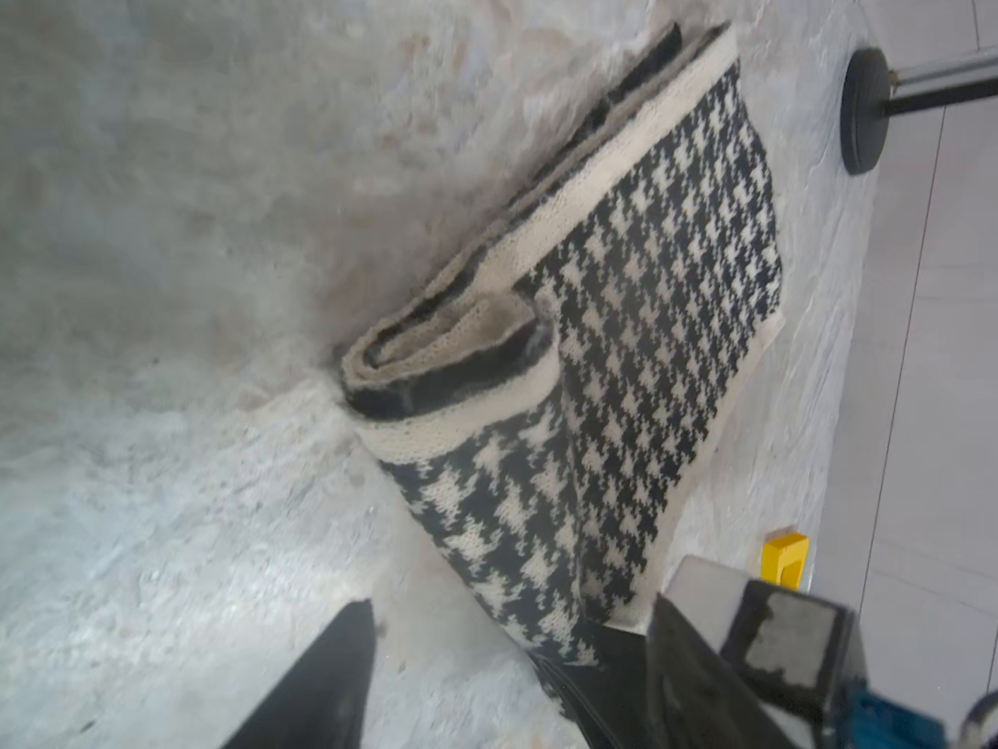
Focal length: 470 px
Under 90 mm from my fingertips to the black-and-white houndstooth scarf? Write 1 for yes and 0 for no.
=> 0
